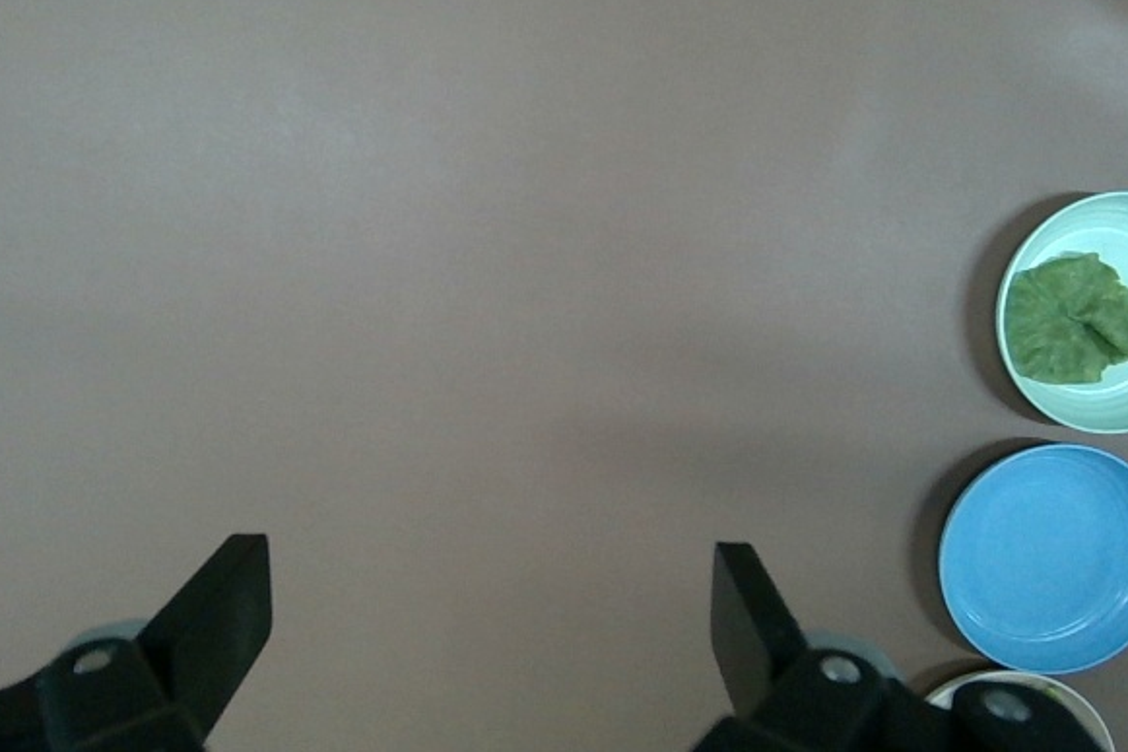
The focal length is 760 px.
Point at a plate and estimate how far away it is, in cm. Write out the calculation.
Pixel: (1049, 537)
Edge pixels: (1047, 445), (1047, 673)
Apparent span = 673 - 445 = 228 px
Actual span ~ 19.6 cm
Depth = focal length * actual span / apparent span = 760 * 19.6 / 228 = 65.3 cm
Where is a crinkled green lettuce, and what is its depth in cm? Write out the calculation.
Pixel: (1070, 319)
Edge pixels: (1072, 255), (1085, 381)
Apparent span = sqrt((1085 - 1072)**2 + (381 - 255)**2) = 127 px
Actual span ~ 10.5 cm
Depth = focal length * actual span / apparent span = 760 * 10.5 / 127 = 62.8 cm
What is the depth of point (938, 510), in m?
0.638
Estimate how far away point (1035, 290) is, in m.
0.615
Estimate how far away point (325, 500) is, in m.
0.618
